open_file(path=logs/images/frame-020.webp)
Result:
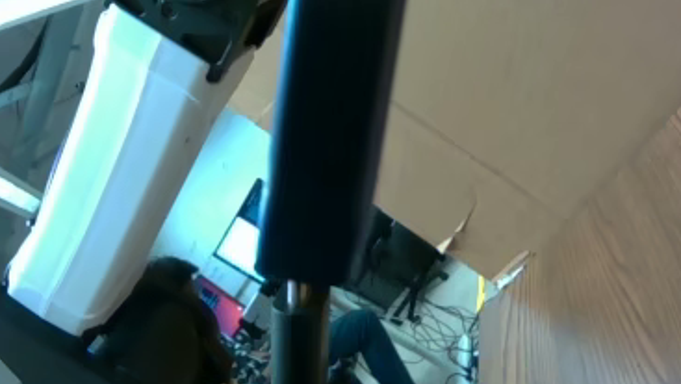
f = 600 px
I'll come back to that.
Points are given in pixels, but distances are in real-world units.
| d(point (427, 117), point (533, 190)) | 206mm |
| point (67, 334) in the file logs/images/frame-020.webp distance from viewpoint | 322mm |
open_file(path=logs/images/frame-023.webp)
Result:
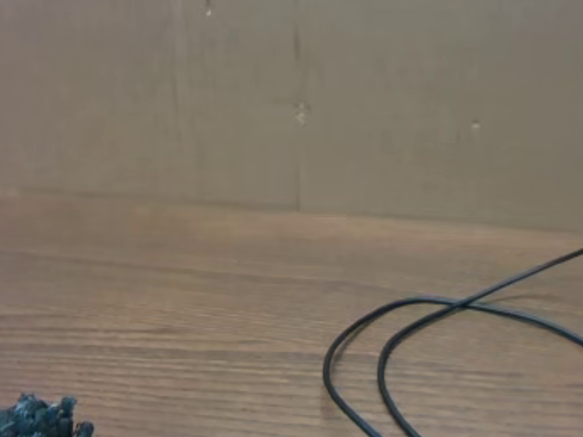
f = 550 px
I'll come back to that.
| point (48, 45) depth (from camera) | 678mm |
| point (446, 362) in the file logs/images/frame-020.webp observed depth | 3335mm |
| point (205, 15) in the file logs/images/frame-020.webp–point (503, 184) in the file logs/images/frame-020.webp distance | 834mm |
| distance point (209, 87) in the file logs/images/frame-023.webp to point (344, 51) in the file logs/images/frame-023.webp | 161mm |
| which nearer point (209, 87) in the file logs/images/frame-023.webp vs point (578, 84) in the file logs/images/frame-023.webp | point (578, 84) in the file logs/images/frame-023.webp |
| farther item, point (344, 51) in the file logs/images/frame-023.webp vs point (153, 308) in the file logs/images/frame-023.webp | point (344, 51) in the file logs/images/frame-023.webp |
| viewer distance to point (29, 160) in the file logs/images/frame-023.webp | 747mm |
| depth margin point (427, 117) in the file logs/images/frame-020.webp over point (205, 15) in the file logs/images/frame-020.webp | 768mm |
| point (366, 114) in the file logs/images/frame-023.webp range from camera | 603mm |
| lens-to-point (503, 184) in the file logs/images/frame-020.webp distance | 1002mm |
